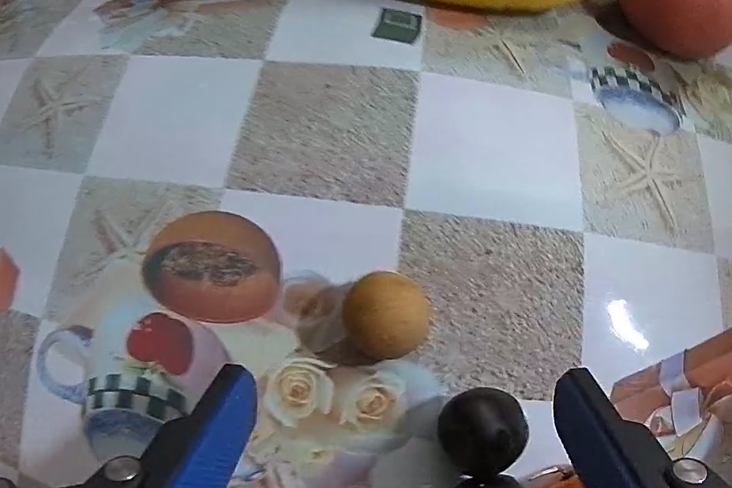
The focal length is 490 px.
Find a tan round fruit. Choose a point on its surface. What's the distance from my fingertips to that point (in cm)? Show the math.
Where the fingertips would meet: at (399, 366), depth ≈ 13.1 cm
Tan round fruit: at (385, 305), depth ≈ 13.7 cm
Forward = object depth - fingertip depth = 13.7 - 13.1 = 0.6 cm
Right of the fingertips ≈ -0.4 cm
Down from the fingertips ≈ -1.6 cm
Distance = √(forward² + right² + down²) = √(0.6² + (-0.4)² + (-1.6)²) = 1.8 cm
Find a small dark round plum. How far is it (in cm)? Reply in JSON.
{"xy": [482, 427], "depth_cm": 12.7}
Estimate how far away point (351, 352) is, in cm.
15.4
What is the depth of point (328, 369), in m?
0.151
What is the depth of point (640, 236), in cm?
17.3
